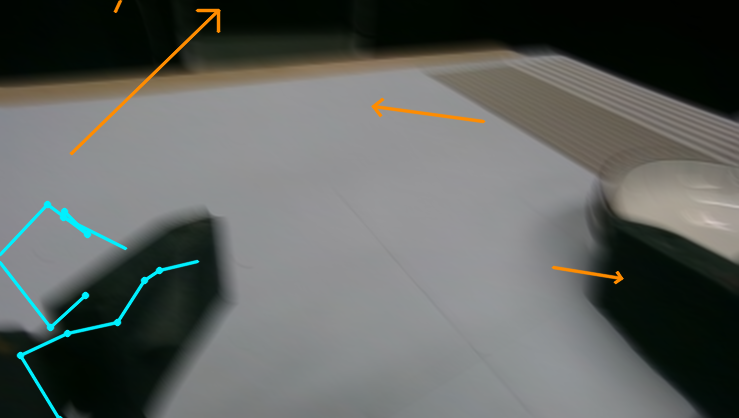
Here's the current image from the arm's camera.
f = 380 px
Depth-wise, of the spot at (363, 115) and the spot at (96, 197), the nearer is the spot at (96, 197).
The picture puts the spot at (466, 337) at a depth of 0.184 m.
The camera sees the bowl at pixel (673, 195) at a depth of 0.258 m.
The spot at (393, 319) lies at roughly 0.186 m from the camera.
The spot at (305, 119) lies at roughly 0.340 m from the camera.
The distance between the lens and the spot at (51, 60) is 1.292 m.
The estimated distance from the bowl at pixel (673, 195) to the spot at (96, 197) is 0.377 m.
